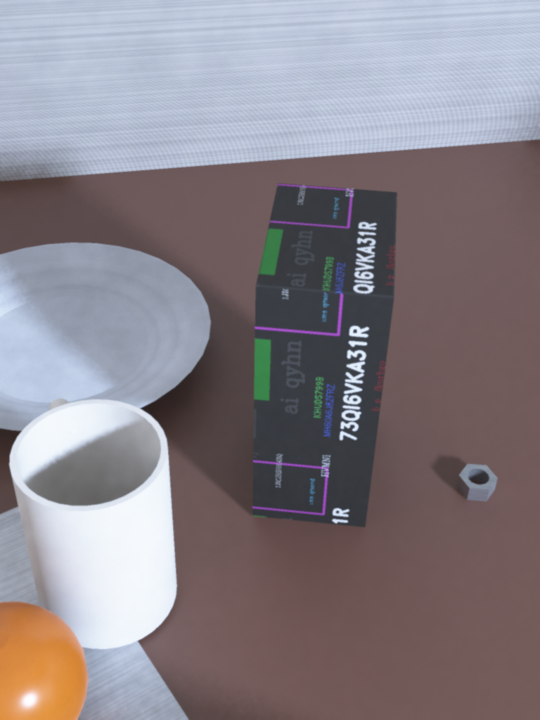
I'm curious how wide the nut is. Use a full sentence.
To fit around the nut, the fingers should spread 2.1 centimeters.
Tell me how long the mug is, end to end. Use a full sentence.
The estimated length of the mug is 12.3 centimeters.
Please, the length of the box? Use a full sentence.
Tip to tip, the box measures about 18.4 centimeters.
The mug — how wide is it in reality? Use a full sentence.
The mug is roughly 6.8 centimeters across.
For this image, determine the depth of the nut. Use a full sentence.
From the viewpoint of this photo, the nut is 57.9 centimeters away.
